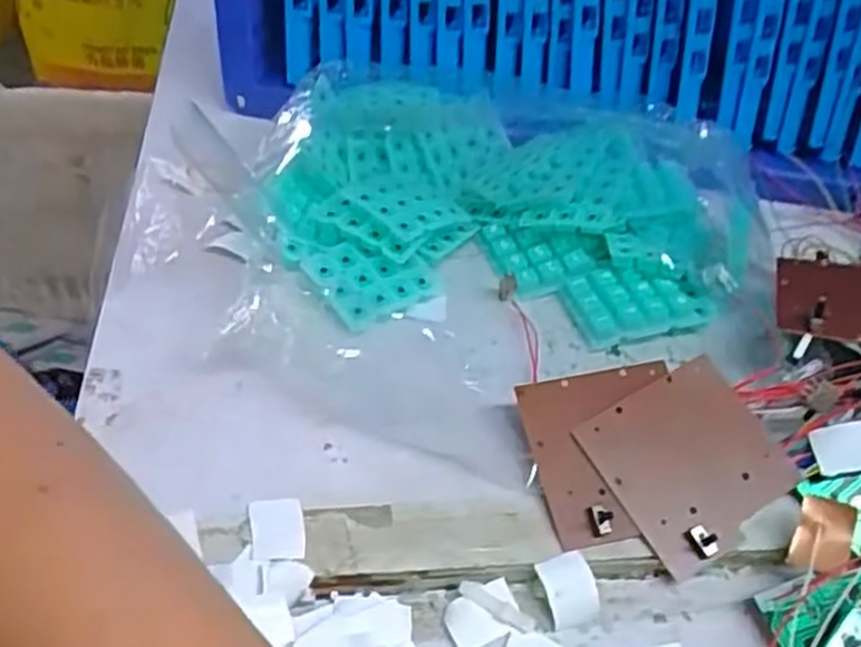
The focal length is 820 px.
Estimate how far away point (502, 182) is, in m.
0.414
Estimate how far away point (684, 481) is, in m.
0.344
